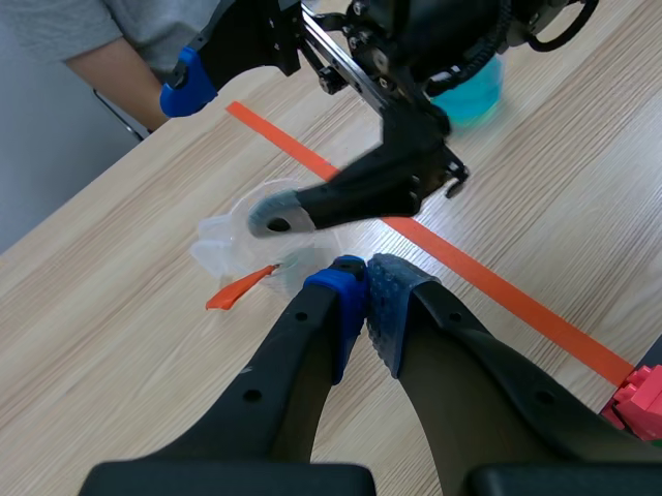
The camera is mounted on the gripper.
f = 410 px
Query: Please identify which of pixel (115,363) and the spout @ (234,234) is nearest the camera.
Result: the spout @ (234,234)
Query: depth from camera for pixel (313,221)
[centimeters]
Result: approximately 19.4 cm
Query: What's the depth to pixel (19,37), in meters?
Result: approximately 0.604 m
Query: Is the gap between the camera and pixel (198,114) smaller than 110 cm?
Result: yes
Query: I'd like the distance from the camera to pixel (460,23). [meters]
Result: approximately 0.182 m
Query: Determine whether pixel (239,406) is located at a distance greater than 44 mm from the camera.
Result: yes
